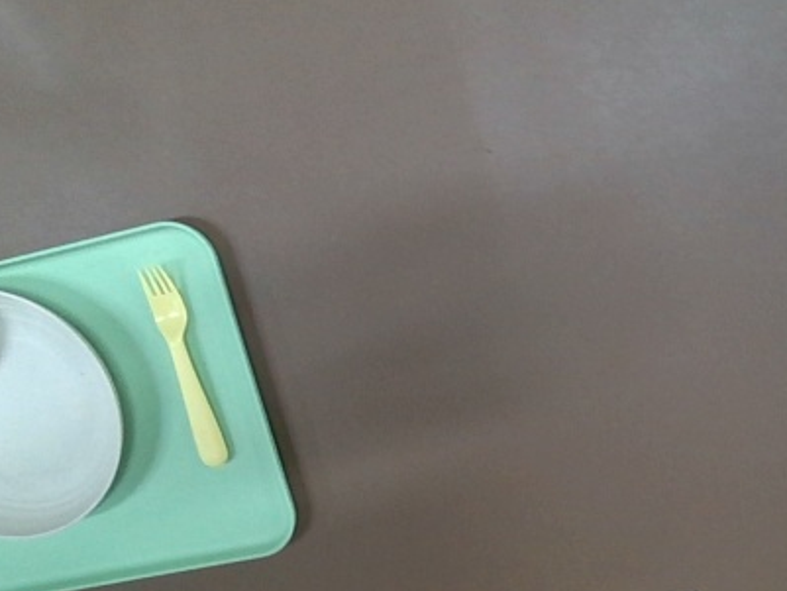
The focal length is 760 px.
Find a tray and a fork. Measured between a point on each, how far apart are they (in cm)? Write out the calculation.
Tray: at (171, 513), depth ~ 59.4 cm
Fork: at (167, 305), depth ~ 55.3 cm
Offset across the image ~ 16.3 cm
Depth offset = 59.4 - 55.3 = 4.1 cm
Straight-line distance = sqrt(offset across the image**2 + depth offset**2) = sqrt(16.3**2 + 4.1**2) = 16.8 cm
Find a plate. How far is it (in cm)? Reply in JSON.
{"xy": [42, 454], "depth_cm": 58.6}
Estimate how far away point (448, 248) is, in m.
0.54
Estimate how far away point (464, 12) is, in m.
0.50
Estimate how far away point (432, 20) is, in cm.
50.1
